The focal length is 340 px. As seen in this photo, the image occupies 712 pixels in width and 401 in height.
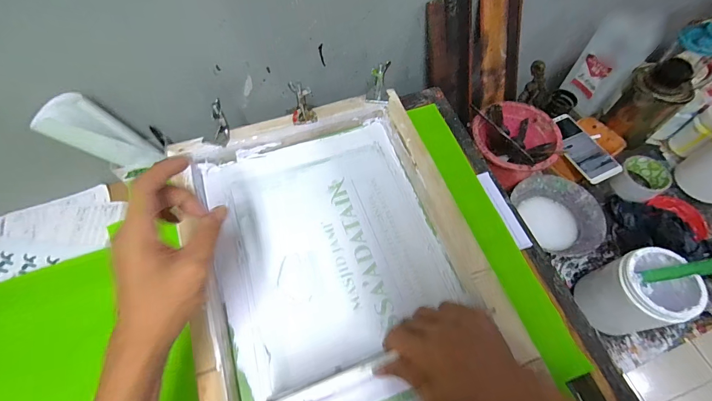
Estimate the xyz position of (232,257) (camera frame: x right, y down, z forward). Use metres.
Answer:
(-0.167, 0.077, 0.462)

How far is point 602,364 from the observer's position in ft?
1.328

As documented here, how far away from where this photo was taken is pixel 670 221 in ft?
1.923

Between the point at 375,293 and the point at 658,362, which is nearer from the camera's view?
the point at 375,293

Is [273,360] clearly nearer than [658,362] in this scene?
Yes

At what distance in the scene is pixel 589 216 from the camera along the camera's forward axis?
0.607 meters

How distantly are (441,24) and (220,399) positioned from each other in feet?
2.112

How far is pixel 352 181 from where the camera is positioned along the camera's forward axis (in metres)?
0.522

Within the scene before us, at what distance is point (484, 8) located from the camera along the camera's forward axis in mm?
612

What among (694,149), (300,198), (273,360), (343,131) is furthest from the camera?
(694,149)

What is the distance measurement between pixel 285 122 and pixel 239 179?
11.2cm

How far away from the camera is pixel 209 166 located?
0.526 metres

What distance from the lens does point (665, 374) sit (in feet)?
4.177

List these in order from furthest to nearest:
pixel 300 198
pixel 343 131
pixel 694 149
1. pixel 694 149
2. pixel 343 131
3. pixel 300 198

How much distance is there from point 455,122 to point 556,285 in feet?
0.955

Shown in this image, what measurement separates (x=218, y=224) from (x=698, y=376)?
67.66 inches

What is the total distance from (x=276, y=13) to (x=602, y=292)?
25.65 inches

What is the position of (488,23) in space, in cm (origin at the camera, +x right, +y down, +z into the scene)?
(24.3, -32.3, 62.4)

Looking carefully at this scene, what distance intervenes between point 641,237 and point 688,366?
108.0 centimetres

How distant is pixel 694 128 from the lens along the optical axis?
687 mm

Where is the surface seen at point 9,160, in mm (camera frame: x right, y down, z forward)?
(-880, -102, 867)

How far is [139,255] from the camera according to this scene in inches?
10.21
